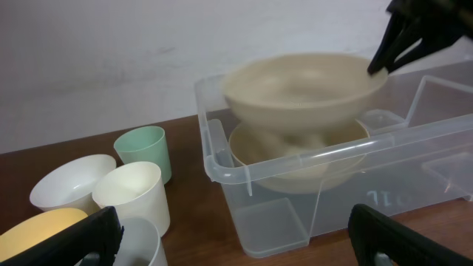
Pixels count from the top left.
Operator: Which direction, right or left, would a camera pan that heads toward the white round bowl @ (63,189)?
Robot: left
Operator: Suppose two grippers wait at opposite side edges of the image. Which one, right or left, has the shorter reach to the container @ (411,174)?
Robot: right
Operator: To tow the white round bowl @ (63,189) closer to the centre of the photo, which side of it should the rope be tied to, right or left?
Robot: right
